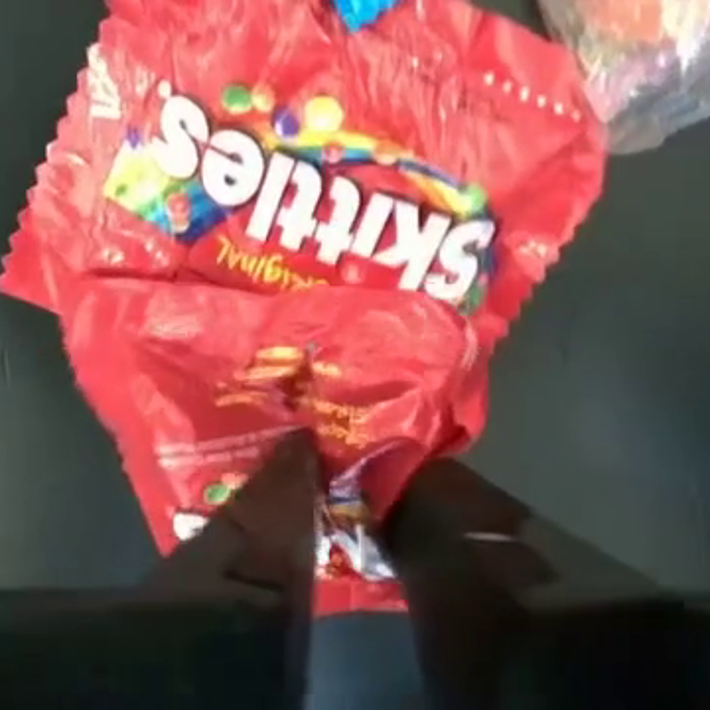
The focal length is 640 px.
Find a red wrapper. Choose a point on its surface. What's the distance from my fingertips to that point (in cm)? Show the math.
Where the fingertips would meet: at (357, 460), depth ≈ 10.9 cm
Red wrapper: at (318, 188), depth ≈ 9.3 cm
Forward = object depth − fingertip depth = 9.3 − 10.9 = -1.6 cm
Right of the fingertips ≈ -0.7 cm
Down from the fingertips ≈ -4.2 cm
Total distance = √(forward² + right² + down²) = √((-1.6)² + (-0.7)² + (-4.2)²) = 4.5 cm
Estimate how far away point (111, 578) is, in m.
0.135
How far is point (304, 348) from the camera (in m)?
0.095
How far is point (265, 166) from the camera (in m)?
0.092
